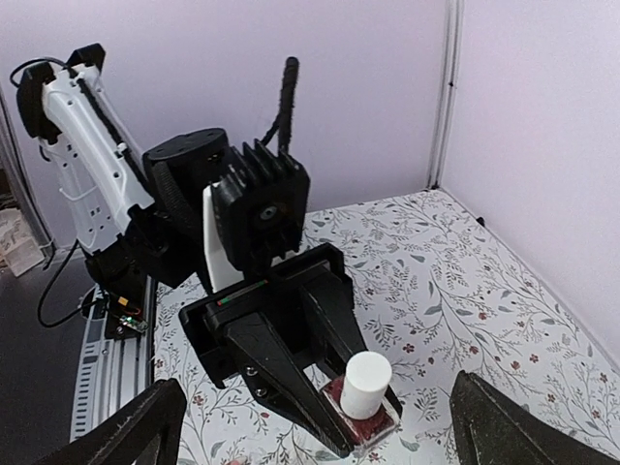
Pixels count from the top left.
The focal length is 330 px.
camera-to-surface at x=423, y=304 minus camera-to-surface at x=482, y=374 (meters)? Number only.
0.118
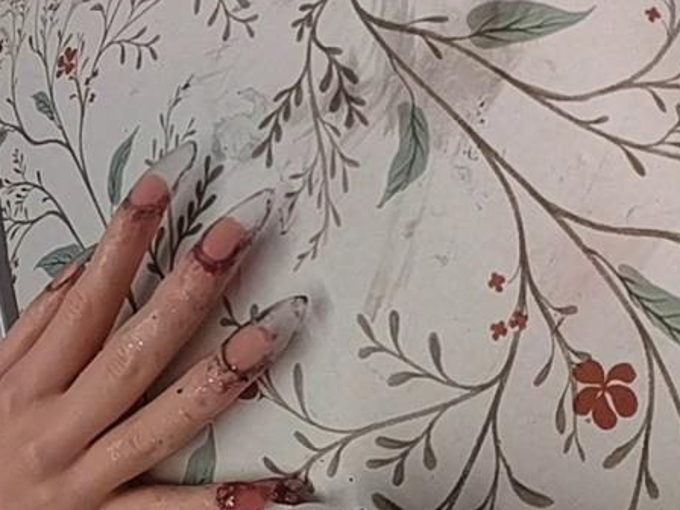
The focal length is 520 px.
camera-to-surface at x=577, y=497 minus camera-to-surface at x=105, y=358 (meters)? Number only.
-0.034
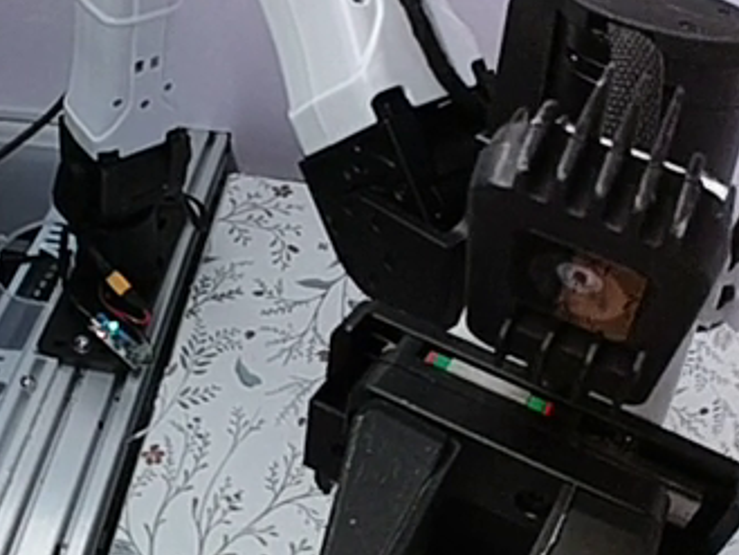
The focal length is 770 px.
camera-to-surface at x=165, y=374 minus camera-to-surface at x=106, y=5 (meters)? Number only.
0.141
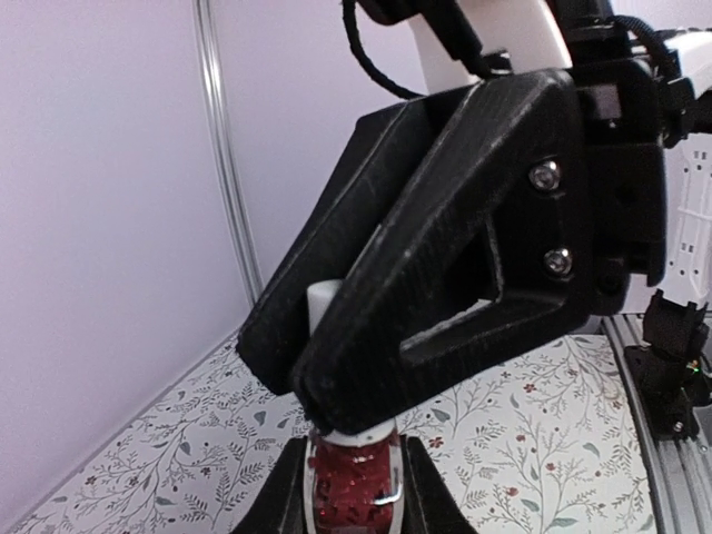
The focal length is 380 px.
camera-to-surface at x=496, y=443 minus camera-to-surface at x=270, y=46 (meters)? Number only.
-0.249
